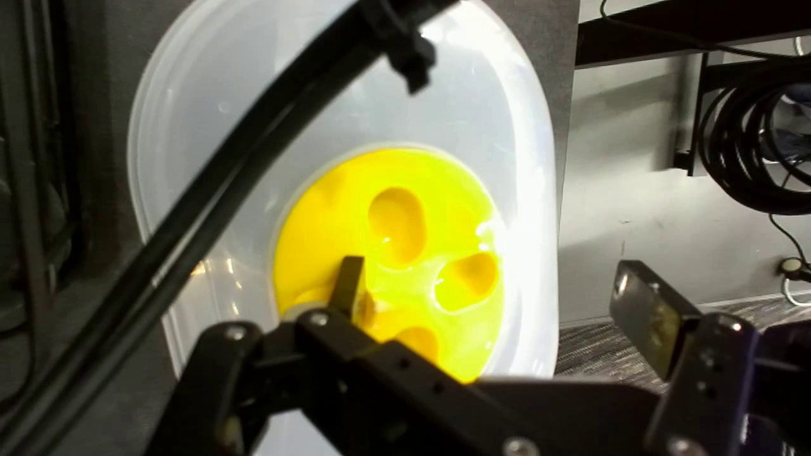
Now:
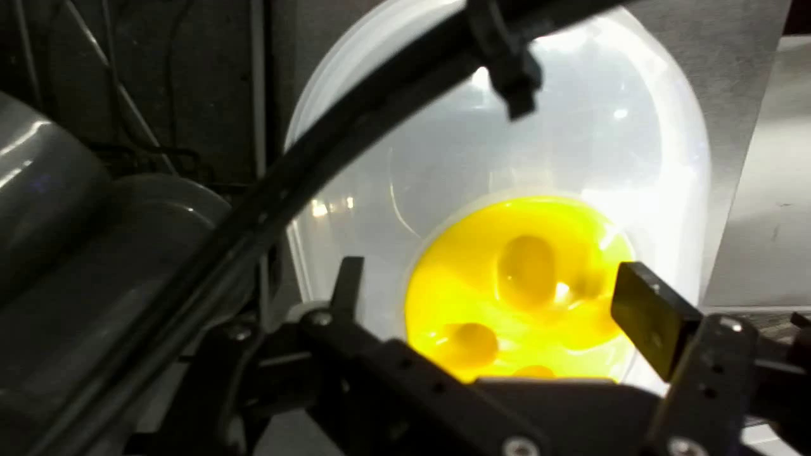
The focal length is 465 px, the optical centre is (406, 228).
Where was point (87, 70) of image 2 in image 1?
out of view
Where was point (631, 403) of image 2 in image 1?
on the gripper
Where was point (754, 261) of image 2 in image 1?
[611, 275]
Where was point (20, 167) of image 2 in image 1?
out of view
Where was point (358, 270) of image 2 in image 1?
on the gripper
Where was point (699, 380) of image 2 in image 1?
on the gripper
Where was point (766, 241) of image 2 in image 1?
[617, 256]
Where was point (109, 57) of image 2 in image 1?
out of view
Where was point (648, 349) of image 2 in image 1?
on the gripper
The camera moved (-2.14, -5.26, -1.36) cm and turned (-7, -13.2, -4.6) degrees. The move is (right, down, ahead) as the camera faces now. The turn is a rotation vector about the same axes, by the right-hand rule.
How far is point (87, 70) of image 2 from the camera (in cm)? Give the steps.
Match in image 1: out of view, so can't triangulate
Depth by eye ~ 21.8 cm
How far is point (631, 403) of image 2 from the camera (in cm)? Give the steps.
Match in image 1: it moves with the camera, so can't triangulate
Depth by eye ~ 9.1 cm
